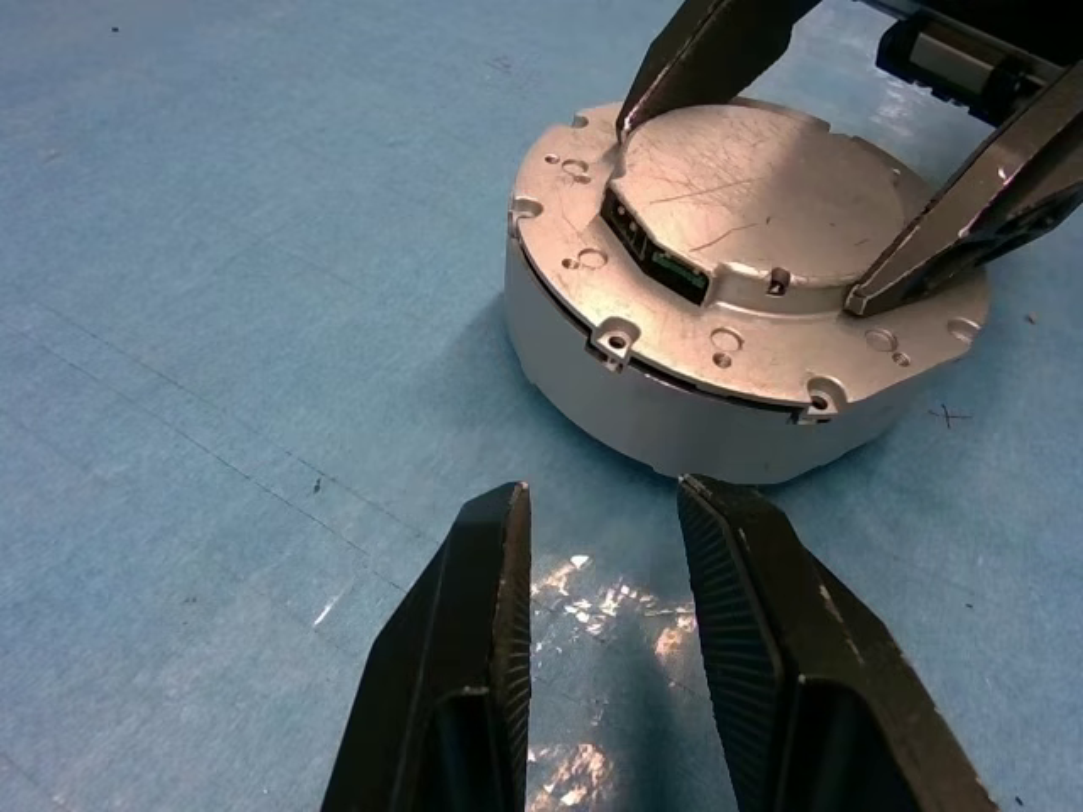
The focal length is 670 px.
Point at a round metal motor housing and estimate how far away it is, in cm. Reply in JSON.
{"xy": [686, 257], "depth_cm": 11.0}
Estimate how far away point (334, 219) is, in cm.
17.7
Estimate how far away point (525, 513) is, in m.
0.098
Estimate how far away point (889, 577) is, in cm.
12.8
